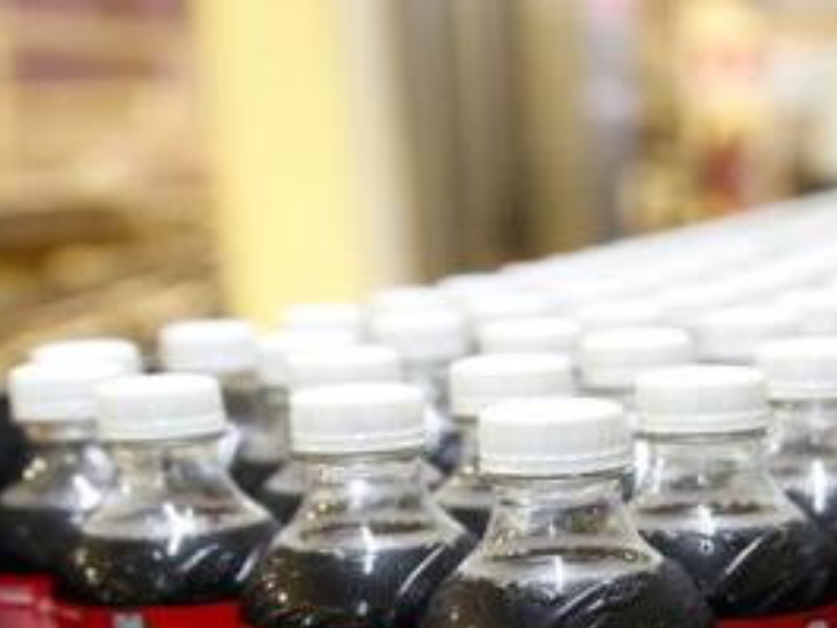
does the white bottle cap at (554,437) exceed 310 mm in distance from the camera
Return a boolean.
true
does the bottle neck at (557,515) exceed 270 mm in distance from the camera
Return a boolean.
true
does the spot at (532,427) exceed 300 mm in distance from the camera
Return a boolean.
true
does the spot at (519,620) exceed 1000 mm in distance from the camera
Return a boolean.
false
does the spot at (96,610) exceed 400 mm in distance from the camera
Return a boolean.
true
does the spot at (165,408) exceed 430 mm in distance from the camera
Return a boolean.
true
